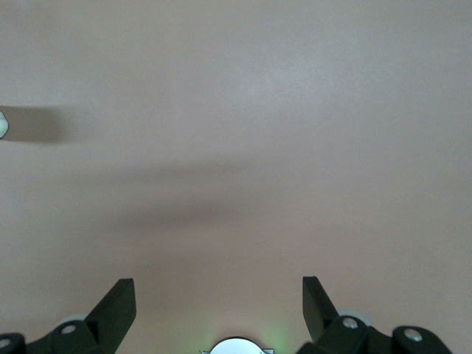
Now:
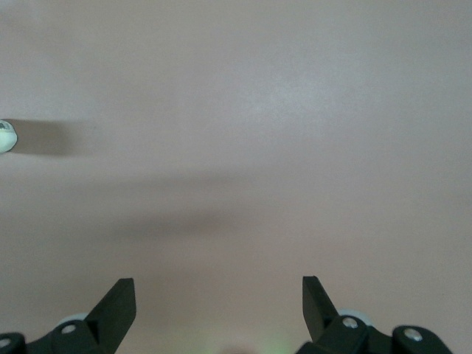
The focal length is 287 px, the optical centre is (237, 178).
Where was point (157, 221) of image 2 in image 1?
[153, 207]
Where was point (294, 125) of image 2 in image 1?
[290, 106]
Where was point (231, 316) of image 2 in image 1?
[230, 300]
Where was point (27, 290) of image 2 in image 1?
[27, 278]
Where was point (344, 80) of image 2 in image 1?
[341, 58]
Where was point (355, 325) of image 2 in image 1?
on the gripper
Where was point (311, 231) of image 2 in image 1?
[309, 214]
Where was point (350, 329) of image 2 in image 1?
on the gripper
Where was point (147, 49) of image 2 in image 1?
[137, 29]
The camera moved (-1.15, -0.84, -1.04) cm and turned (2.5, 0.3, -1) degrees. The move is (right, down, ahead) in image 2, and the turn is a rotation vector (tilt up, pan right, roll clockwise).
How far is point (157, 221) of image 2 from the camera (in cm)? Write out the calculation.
In image 1: (153, 207)
Lens distortion: small
Without the rotation = (153, 207) rotated by (-2.5, -0.3, 1) degrees = (150, 218)
Parallax in x = 150 - 157 = -7 px, too small to triangulate
Depth ≈ 65.2 cm
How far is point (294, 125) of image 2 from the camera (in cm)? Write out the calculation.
In image 1: (290, 106)
Lens distortion: small
Without the rotation = (290, 106) rotated by (-2.5, -0.3, 1) degrees = (289, 120)
Parallax in x = 289 - 294 = -5 px, too small to triangulate
Depth ≈ 60.6 cm
